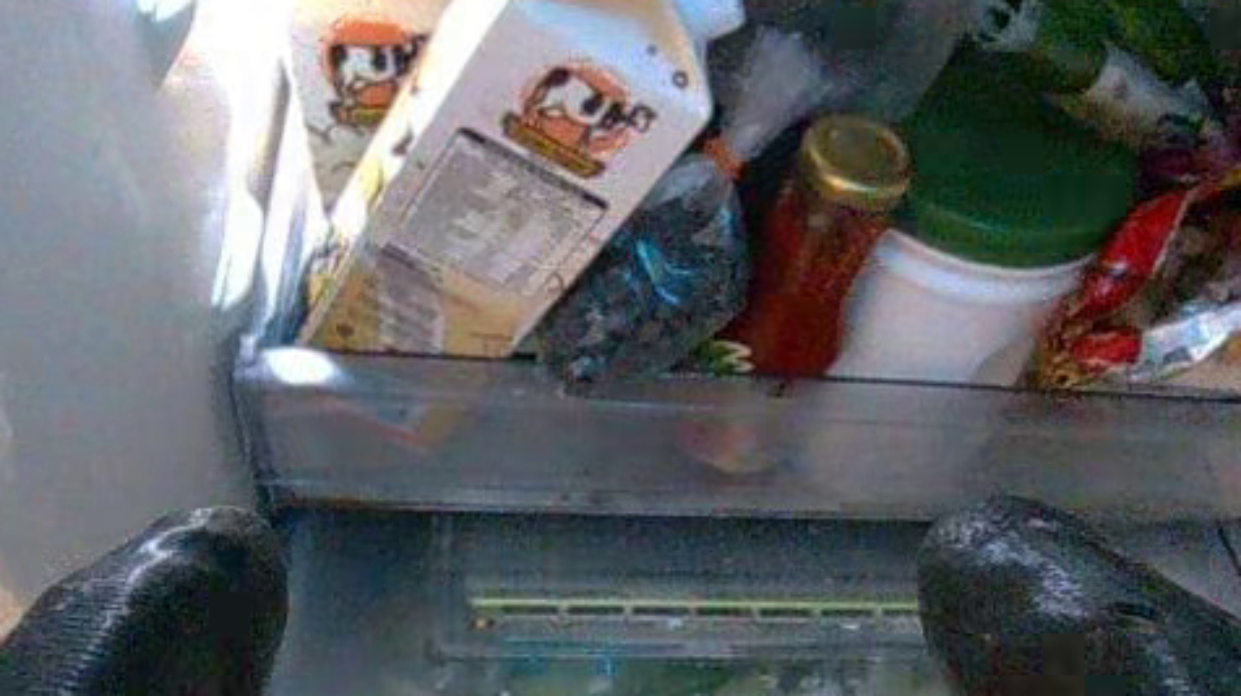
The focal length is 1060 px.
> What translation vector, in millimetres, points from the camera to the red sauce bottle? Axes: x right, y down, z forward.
89, -90, 350
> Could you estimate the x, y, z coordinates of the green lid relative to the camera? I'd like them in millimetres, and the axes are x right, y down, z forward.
149, -87, 360
